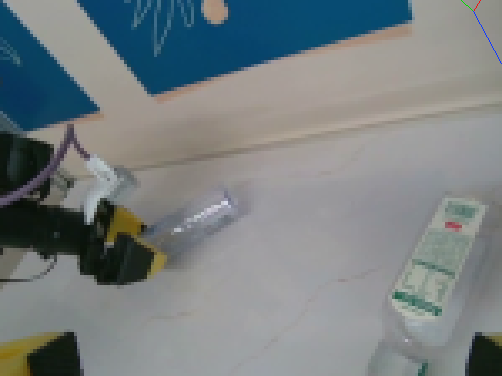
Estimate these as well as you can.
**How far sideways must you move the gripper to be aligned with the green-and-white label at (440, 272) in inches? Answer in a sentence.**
I need to move sideways to line up with the green-and-white label at (440, 272), and the move is 5.4 inches right.

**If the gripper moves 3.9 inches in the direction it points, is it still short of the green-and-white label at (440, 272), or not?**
yep

